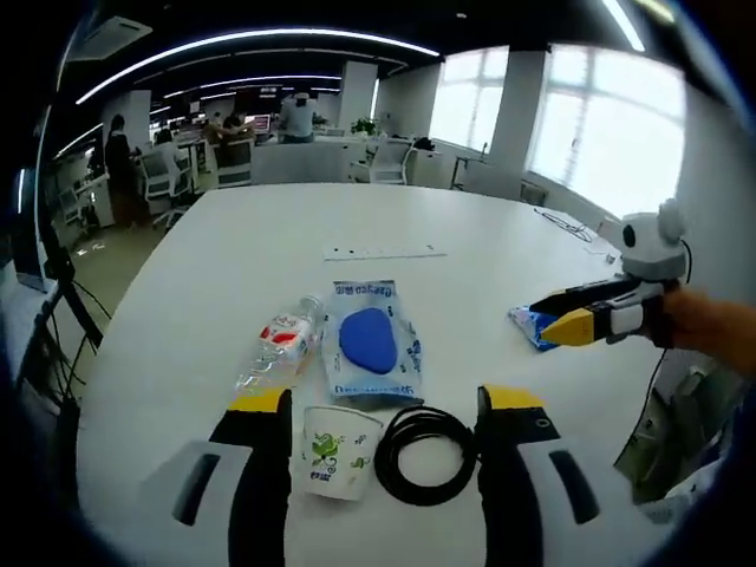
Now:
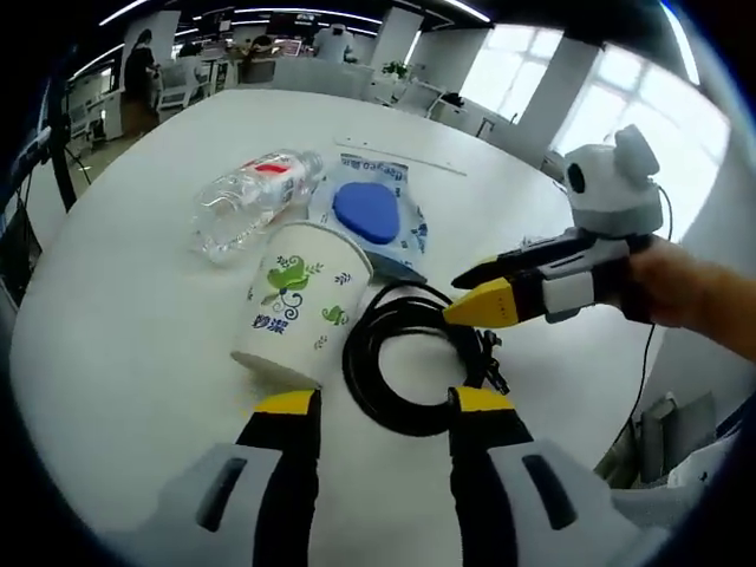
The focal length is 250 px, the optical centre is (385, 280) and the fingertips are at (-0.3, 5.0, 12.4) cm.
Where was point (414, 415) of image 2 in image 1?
[430, 493]
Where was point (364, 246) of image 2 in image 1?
[371, 383]
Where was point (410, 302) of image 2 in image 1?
[419, 417]
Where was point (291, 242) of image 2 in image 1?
[320, 421]
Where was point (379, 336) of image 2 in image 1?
[397, 446]
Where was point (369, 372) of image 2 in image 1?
[393, 474]
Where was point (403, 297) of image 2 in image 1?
[412, 415]
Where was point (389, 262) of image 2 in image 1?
[393, 398]
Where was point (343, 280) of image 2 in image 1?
[360, 440]
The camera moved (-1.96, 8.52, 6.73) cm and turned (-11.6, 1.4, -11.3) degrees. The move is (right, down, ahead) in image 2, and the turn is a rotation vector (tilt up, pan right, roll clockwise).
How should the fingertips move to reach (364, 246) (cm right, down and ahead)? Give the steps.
Match in image 1: (371, 383)
Lens distortion: too large to triangulate
Estimated depth: about 22.5 cm
Right of the camera = (x - centre x) * depth / focal length = (364 - 385) * 22.5 / 250 = -1.9 cm
Down from the camera = (y - centre y) * depth / focal length = (246 - 280) * 22.5 / 250 = -3.1 cm
From the fingertips = (right, down, depth) - fingertips = (-1.9, -3.1, 22.5) - (-0.3, 5.0, 12.4) = (-1.6, -8.1, 10.1) cm
If I closed now, would that point be between the fingertips? no
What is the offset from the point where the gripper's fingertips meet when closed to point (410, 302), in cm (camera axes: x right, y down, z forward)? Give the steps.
Match in image 1: (419, 417)
Lens distortion: too large to triangulate
Estimated depth: about 19.8 cm
Right of the camera = (x - centre x) * depth / focal length = (410 - 385) * 19.8 / 250 = 2.0 cm
Down from the camera = (y - centre y) * depth / focal length = (302 - 280) * 19.8 / 250 = 1.7 cm
From the fingertips = (right, down, depth) - fingertips = (2.0, 1.7, 19.8) - (-0.3, 5.0, 12.4) = (2.3, -3.3, 7.4) cm
If I closed now, would that point be between the fingertips? no
